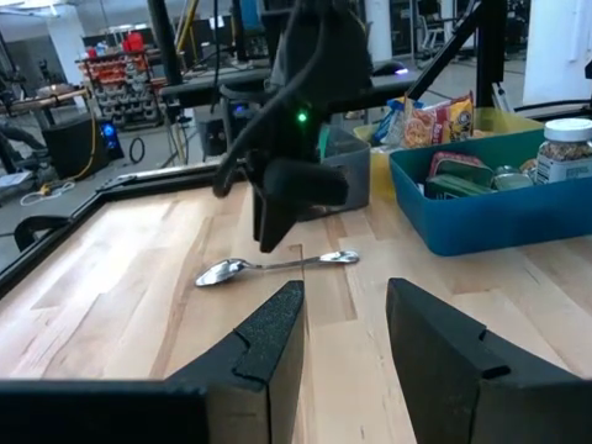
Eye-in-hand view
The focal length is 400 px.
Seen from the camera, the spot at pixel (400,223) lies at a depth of 0.494 m.
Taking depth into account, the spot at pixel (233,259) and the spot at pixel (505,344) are 0.413 m apart.
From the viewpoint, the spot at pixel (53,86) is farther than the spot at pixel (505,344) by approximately 4.362 m.
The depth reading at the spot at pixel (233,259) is 0.466 m.
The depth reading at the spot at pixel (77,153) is 4.209 m.
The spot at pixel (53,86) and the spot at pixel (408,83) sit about 4.555 m from each other.
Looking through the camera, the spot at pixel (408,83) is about 1.142 m away.
